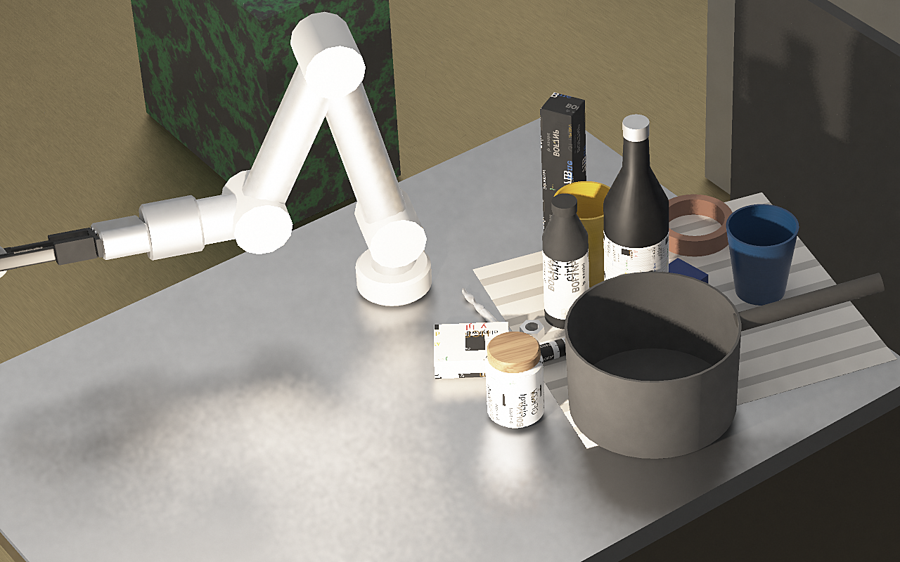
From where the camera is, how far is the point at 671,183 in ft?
16.526

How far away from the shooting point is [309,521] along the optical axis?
9.804 ft

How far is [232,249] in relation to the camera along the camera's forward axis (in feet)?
16.198

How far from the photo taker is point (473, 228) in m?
3.400

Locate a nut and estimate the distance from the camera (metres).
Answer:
(533, 329), 3.230 metres

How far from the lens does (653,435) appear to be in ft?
9.912

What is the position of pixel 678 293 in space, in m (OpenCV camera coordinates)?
(0.265, 0.014, 3.134)

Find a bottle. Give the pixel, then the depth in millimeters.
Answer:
(564, 259), 3167 millimeters

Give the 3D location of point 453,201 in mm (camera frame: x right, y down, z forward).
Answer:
(5, -102, 3447)

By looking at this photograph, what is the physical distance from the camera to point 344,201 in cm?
503.8

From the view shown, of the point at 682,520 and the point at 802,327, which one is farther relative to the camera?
the point at 802,327

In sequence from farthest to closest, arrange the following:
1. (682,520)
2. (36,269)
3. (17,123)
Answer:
1. (17,123)
2. (36,269)
3. (682,520)

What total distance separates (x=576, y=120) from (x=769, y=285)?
30.7 cm

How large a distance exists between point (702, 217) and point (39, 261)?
844mm

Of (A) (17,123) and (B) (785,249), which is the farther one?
(A) (17,123)

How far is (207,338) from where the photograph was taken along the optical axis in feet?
10.661

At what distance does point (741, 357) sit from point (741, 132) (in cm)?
73.2

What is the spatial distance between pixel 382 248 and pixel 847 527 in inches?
34.48

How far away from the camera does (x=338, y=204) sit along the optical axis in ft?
16.503
